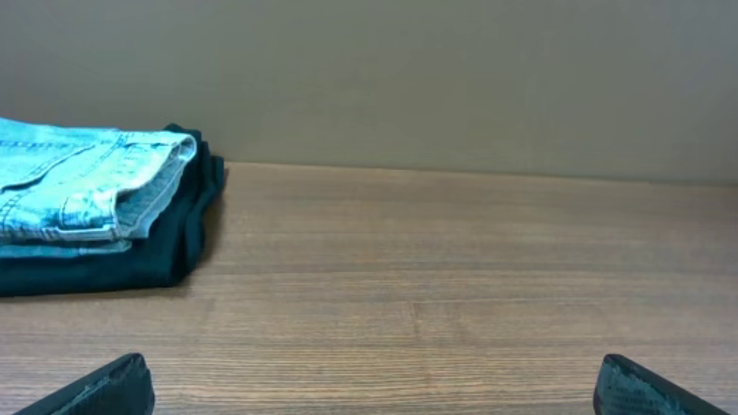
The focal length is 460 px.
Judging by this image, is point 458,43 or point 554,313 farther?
point 458,43

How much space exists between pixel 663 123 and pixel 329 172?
465 mm

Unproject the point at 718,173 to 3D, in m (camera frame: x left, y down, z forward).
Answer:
(-0.527, -0.051, 0.676)

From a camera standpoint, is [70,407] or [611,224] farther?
[611,224]

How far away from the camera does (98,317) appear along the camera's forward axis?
0.34m

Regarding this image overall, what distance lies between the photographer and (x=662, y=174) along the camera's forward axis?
67.1 centimetres

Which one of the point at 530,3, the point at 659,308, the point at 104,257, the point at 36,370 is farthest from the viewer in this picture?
the point at 530,3

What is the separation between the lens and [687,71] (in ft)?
1.93

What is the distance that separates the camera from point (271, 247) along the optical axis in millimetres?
444

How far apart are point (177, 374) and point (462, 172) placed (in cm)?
45.6

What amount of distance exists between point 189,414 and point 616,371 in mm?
265

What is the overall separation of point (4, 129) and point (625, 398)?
584 millimetres

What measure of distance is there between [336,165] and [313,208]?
4.90 inches

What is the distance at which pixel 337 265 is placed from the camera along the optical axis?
16.83 inches

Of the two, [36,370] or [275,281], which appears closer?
[36,370]

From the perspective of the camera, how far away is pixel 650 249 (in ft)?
1.64

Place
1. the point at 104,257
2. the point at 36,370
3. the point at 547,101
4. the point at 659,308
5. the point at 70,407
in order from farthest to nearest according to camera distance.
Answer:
the point at 547,101 → the point at 659,308 → the point at 104,257 → the point at 36,370 → the point at 70,407

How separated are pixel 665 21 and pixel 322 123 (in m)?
0.44

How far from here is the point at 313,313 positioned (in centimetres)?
36.6

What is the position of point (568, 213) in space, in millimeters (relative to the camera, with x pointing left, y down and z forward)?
(-247, 7, 564)

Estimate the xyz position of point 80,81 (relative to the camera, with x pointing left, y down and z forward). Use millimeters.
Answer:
(337, -147, 541)

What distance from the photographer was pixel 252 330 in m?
0.34

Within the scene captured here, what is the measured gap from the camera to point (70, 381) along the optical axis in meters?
0.29
